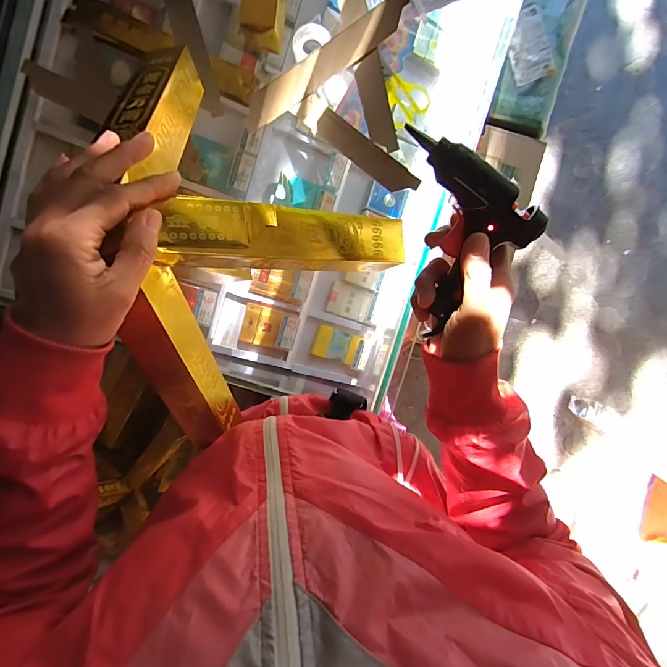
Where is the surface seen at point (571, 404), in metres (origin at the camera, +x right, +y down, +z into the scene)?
(0.795, 0.239, 1.227)

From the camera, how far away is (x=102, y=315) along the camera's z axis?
0.24 metres

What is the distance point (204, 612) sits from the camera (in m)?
0.18

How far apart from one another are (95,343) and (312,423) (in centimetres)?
20.1

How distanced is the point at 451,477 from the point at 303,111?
45.6 centimetres

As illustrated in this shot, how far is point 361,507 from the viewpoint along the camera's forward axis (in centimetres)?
22.3

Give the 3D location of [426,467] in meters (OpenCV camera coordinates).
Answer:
(0.099, 0.143, 0.391)

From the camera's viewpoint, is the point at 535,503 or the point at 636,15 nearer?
the point at 535,503

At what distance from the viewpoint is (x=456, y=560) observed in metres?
0.20

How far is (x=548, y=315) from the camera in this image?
1.24 meters

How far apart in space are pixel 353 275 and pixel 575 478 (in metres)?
1.29

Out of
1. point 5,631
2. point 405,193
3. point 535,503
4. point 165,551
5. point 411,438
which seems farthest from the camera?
point 405,193

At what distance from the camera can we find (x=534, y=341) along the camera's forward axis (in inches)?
49.12

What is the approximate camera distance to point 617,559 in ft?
4.38

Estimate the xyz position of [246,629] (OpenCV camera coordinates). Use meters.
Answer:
(-0.041, 0.142, 0.174)

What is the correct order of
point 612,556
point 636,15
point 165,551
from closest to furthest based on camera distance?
1. point 165,551
2. point 636,15
3. point 612,556

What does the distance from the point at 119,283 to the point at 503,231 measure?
26.8cm

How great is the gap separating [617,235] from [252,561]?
1.48 m

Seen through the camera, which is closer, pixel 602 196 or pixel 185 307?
pixel 185 307

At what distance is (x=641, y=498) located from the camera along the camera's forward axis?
124.1 centimetres

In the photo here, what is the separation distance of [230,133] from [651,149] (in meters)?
1.36

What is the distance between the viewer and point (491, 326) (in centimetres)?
27.2
